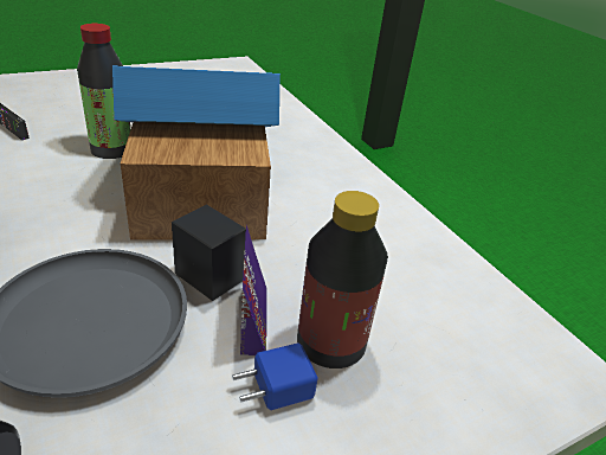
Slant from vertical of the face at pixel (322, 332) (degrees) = 0
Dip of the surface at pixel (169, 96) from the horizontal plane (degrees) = 64
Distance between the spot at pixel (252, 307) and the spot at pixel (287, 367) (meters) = 0.052
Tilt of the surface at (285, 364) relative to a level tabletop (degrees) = 0
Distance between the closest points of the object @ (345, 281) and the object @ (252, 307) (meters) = 0.025
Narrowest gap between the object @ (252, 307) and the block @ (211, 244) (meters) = 0.006
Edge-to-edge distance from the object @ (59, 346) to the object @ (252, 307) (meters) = 0.044
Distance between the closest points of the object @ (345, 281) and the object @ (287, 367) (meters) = 0.009
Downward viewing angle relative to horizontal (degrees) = 36
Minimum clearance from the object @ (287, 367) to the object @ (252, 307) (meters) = 0.013
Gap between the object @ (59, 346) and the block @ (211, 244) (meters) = 0.009
